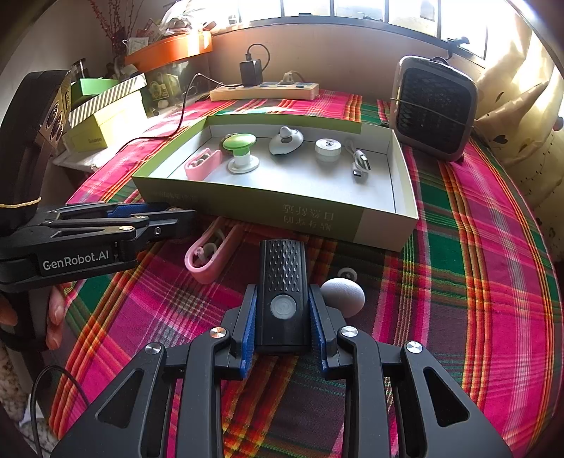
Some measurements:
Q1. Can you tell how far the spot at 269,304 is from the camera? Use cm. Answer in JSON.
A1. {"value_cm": 10.3}

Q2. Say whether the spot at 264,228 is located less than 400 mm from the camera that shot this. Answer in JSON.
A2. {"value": true}

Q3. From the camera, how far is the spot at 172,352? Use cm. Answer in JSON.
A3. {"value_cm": 6.8}

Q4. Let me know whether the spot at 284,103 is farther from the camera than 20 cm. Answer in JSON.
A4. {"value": true}

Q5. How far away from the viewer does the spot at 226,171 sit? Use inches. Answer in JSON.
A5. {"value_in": 8.4}

